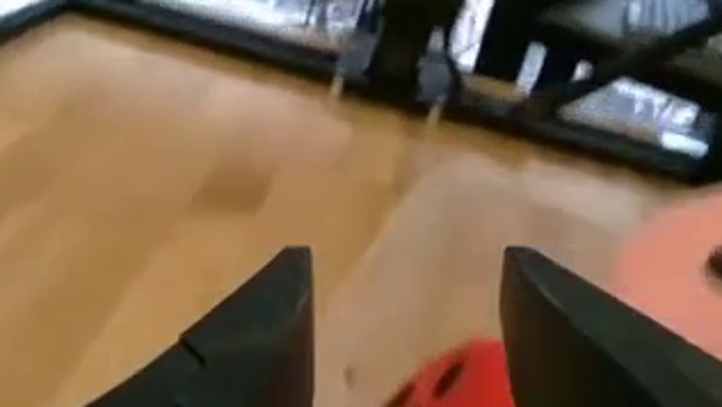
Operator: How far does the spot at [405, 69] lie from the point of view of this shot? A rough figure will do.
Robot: Approximately 0.76 m.
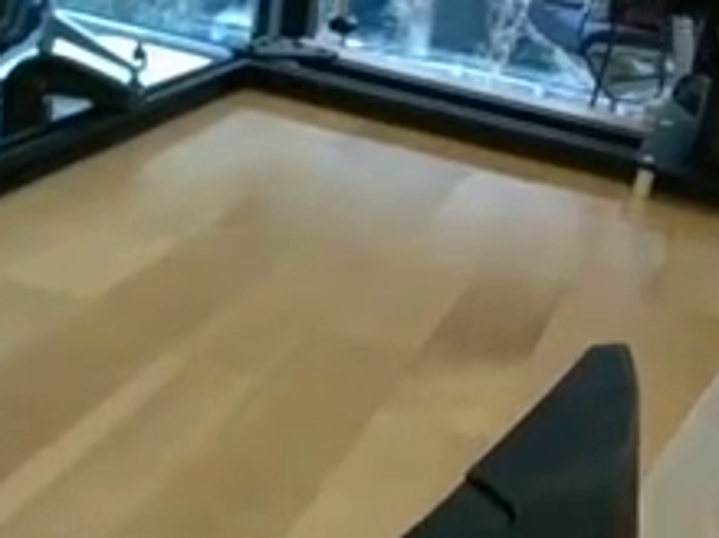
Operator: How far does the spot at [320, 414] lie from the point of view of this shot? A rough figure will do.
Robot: Approximately 0.37 m.
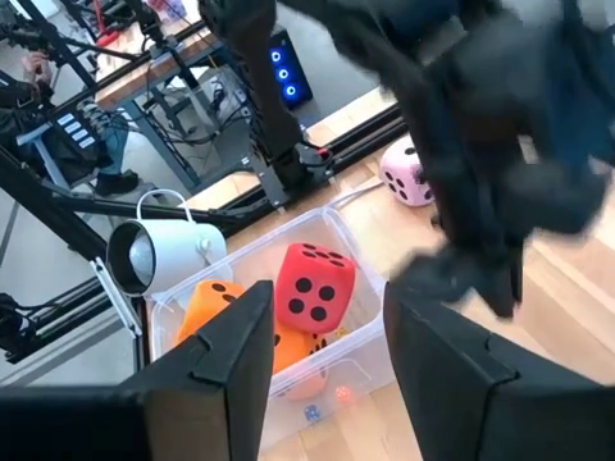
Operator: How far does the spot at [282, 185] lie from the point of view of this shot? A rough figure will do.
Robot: Approximately 0.77 m.
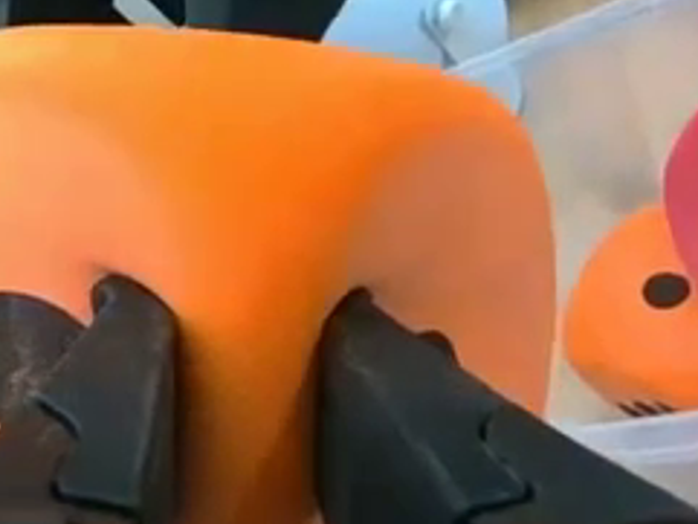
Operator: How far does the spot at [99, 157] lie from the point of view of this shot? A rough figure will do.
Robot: Approximately 0.10 m.
